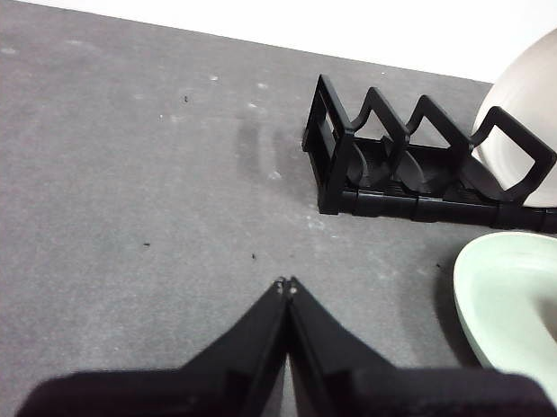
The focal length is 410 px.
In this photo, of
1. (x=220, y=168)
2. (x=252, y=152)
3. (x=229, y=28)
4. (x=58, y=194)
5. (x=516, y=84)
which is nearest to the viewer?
(x=58, y=194)

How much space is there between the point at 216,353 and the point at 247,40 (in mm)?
705

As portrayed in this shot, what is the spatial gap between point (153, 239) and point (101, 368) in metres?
0.098

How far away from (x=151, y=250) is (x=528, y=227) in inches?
13.27

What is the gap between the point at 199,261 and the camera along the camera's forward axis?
0.920 ft

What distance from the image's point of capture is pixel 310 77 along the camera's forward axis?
62.0 centimetres

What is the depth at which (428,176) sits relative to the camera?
41.7 cm

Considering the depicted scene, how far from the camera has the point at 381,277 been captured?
0.300m

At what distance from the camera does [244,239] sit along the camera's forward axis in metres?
0.305

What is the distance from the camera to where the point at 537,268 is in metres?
0.327

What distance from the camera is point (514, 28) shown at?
728 millimetres

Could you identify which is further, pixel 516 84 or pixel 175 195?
pixel 516 84

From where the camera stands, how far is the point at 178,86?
501mm

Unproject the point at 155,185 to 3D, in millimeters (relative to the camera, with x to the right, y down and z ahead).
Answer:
(-101, -19, 337)

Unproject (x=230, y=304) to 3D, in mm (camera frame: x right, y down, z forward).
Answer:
(-30, 60, 256)

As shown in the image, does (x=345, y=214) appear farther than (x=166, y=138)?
No

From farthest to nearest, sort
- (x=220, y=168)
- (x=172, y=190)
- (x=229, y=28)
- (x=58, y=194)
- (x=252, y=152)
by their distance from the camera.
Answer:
1. (x=229, y=28)
2. (x=252, y=152)
3. (x=220, y=168)
4. (x=172, y=190)
5. (x=58, y=194)

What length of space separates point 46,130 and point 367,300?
0.312 meters

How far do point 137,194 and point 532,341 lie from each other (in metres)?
0.302

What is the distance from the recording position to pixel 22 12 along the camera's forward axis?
23.93 inches

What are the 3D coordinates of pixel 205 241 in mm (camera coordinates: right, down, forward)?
(-53, 24, 297)

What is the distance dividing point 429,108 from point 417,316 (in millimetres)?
215

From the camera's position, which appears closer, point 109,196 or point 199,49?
point 109,196
